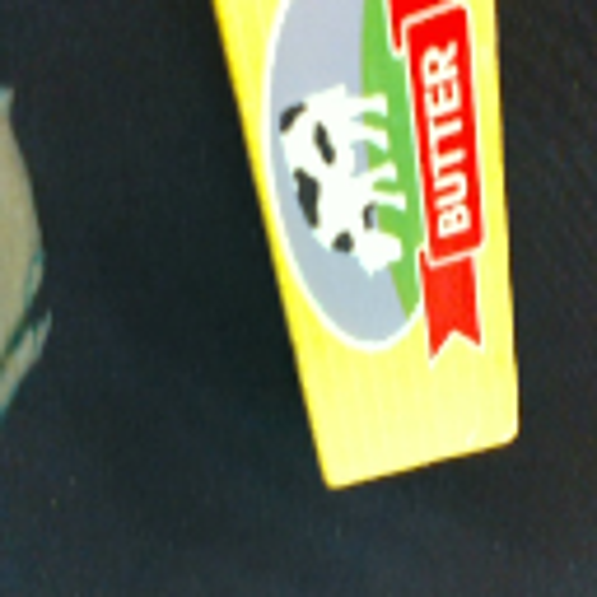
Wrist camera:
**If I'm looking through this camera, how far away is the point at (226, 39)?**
7 cm.

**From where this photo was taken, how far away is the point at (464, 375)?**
9 cm.

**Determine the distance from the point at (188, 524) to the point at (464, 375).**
7 cm.

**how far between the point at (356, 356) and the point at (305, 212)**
2 cm.

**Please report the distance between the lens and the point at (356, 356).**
9 cm.

